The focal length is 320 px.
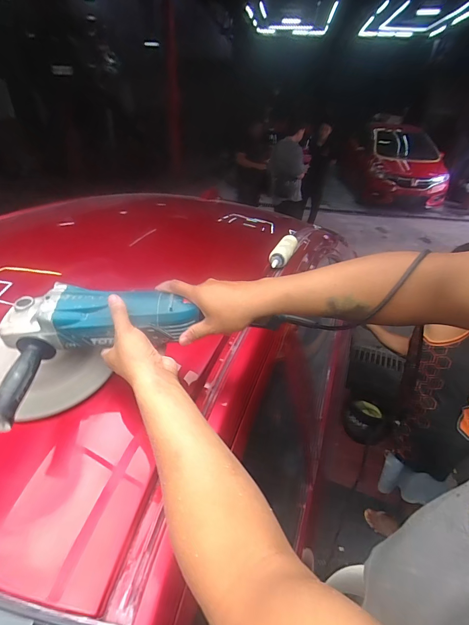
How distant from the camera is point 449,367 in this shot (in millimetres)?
1220

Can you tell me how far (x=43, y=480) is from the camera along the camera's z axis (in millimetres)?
426

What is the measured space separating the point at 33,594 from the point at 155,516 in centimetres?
14.2

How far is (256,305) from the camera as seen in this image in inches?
17.13

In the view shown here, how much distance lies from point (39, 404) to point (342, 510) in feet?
6.300

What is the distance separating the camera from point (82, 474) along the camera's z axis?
43.8 centimetres

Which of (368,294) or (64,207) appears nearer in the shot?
(368,294)

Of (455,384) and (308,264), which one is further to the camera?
(308,264)

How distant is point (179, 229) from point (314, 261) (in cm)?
74.2

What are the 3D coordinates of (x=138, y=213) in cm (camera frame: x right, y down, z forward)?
(-49.1, -50.7, 162.8)

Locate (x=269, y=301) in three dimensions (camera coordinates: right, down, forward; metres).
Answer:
(0.048, -0.015, 0.432)

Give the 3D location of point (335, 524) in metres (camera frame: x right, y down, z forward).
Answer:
(0.564, 1.182, 1.776)

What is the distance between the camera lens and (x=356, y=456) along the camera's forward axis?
2073 millimetres

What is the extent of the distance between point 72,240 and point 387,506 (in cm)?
224.8

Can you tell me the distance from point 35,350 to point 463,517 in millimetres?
532

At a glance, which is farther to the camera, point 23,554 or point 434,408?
point 434,408

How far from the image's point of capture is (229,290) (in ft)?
1.495

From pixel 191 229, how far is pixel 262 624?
1701 mm

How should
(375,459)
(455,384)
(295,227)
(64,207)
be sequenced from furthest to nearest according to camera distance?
(375,459) → (295,227) → (64,207) → (455,384)

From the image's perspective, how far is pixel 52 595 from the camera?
35.2cm

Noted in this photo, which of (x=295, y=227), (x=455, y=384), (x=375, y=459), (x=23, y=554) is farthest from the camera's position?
(x=375, y=459)

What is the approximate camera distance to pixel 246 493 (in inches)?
12.45

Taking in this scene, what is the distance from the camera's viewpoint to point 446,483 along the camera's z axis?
1301mm
